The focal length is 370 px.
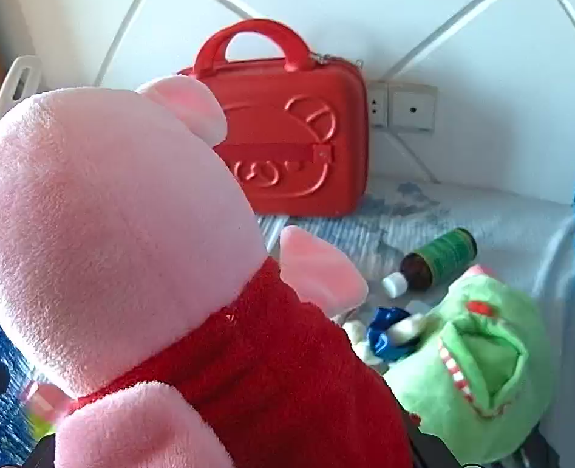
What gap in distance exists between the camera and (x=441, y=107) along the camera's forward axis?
1.793 ft

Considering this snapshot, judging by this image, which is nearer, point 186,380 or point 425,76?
point 186,380

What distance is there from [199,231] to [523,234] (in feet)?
1.891

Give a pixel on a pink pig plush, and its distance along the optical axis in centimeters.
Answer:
(128, 256), 7.0 centimeters

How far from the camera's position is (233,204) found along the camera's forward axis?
8.9cm

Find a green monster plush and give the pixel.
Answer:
(480,366)

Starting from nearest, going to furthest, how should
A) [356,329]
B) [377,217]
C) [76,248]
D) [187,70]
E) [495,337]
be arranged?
[76,248]
[495,337]
[356,329]
[187,70]
[377,217]

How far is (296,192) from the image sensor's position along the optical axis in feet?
1.682

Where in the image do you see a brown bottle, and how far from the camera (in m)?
[438,256], 0.414 m

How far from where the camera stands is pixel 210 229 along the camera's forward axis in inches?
3.18

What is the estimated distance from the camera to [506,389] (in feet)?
0.742

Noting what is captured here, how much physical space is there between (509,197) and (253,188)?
0.447 metres

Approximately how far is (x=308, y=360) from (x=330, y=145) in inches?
16.03

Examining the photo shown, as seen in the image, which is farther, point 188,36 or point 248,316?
point 188,36

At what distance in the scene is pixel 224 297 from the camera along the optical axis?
0.079 metres

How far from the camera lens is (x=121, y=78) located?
24.66 inches

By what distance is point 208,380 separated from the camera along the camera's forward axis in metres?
0.070

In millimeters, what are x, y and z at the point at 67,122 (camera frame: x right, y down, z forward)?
(-50, -28, 74)

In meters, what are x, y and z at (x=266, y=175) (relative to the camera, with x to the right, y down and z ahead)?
(-0.027, -0.080, 0.503)

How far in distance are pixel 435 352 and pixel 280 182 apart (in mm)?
317
